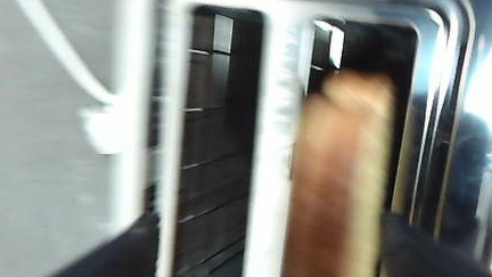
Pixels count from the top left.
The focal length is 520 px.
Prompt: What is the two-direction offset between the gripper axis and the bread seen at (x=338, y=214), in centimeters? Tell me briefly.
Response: The gripper should go 2.5cm to the right and 2.4cm down.

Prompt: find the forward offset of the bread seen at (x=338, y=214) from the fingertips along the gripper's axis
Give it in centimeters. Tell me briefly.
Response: It's 4.7cm.

